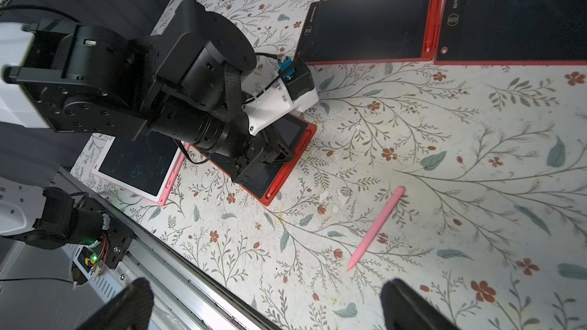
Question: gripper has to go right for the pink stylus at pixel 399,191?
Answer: Yes.

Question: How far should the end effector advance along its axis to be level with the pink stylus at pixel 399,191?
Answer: Approximately 18.7 cm.

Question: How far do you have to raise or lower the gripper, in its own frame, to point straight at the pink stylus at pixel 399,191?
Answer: Down by 8.1 cm.

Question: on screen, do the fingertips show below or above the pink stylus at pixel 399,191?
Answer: Below.

